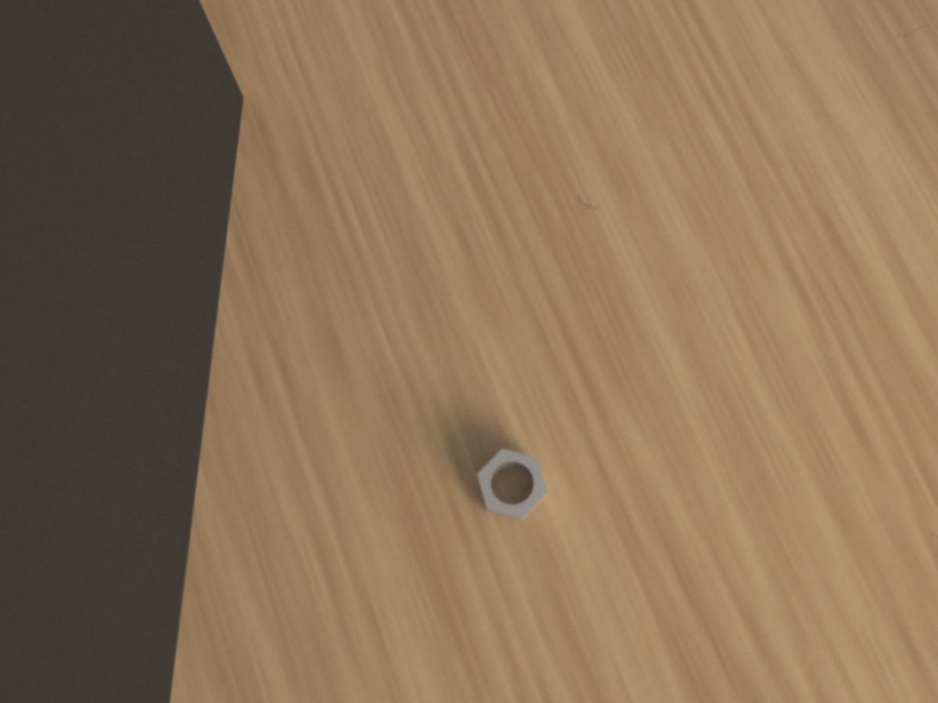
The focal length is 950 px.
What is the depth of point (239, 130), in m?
0.227
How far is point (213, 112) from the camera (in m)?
0.206
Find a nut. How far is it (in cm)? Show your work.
Position in the image: (518, 462)
Edges: (486, 511), (536, 458)
Size in pixels = √((536 − 486)² + (511 − 458)²) = 73 px
Physical size ≈ 1.5 cm
Distance from the camera = focal length × physical size / size in pixels = 950 × 1.5 / 73 = 19.5 cm
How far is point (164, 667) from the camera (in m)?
0.187
